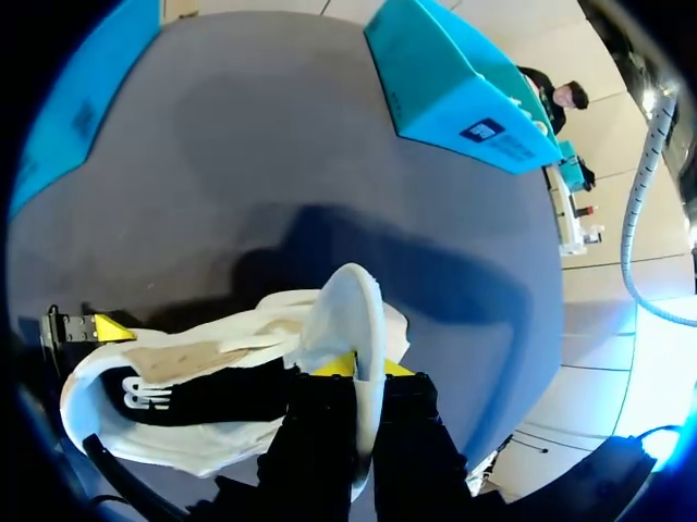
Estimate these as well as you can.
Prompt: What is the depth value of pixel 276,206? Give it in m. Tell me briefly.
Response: Approximately 0.192 m.

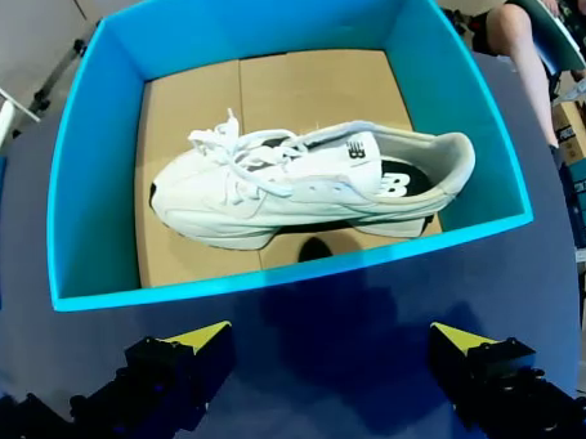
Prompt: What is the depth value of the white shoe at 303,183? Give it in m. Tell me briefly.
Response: Approximately 0.183 m.

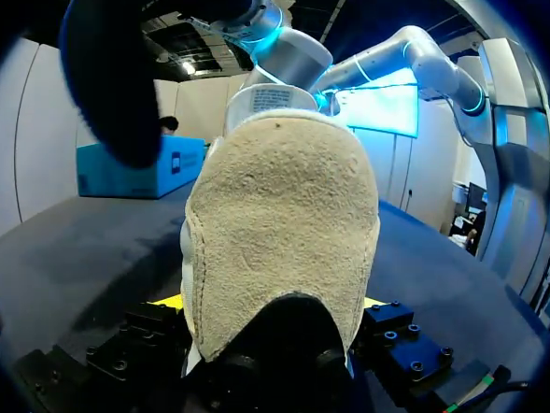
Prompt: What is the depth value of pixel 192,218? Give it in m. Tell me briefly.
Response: Approximately 0.067 m.

